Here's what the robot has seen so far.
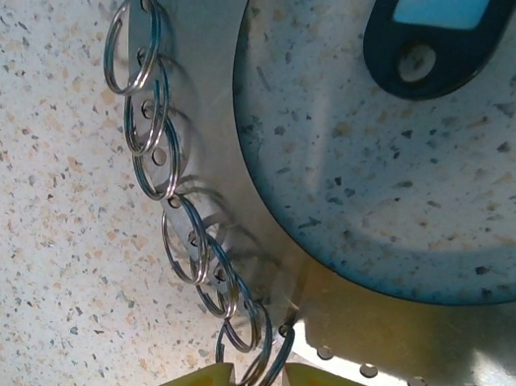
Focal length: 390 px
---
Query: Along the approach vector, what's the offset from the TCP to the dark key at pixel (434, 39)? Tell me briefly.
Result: Approx. 0.005 metres.
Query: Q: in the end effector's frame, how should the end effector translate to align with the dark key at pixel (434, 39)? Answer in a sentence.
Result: The offset is 0.029 metres right and 0.074 metres up.
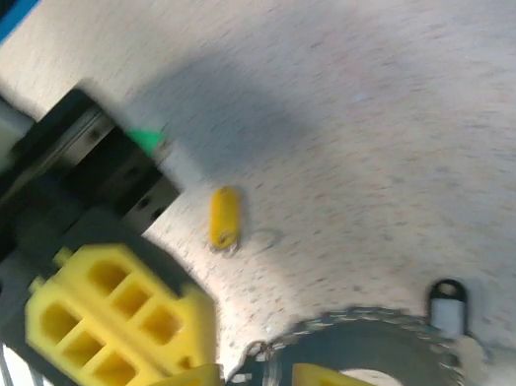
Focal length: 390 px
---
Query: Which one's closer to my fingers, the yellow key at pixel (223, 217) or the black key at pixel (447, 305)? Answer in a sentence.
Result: Closer one's the black key.
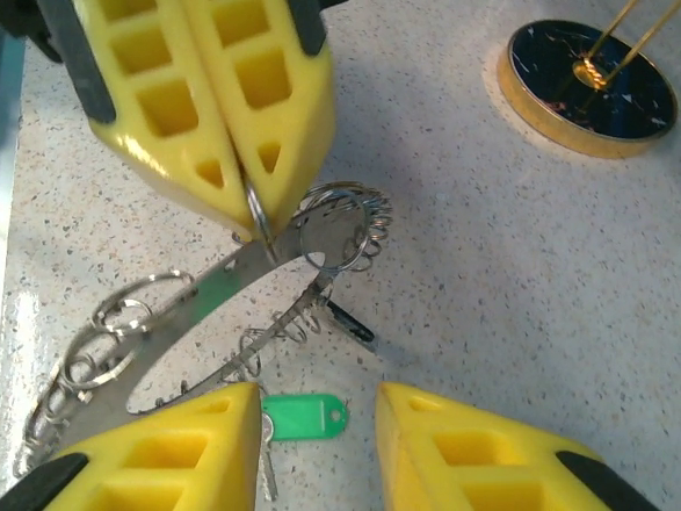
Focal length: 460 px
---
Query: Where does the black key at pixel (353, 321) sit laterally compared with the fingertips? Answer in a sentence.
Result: I'd say 0.023 metres right.
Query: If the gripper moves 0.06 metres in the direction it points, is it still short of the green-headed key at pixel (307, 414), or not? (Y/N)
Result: Y
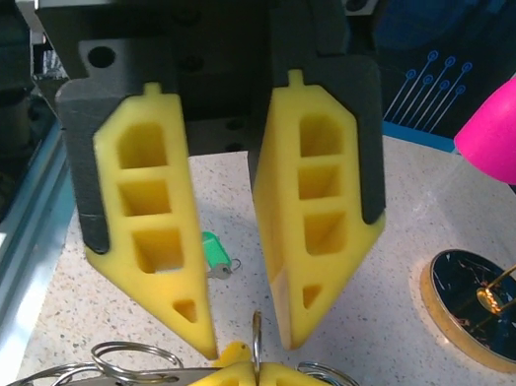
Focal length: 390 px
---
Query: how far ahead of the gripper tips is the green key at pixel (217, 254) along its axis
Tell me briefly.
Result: Roughly 0.268 metres ahead of the tips.
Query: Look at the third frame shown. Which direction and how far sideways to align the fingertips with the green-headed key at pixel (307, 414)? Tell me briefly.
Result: 0.004 metres left, roughly.
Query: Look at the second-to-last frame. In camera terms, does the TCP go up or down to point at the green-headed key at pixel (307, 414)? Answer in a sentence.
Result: That's a move down.
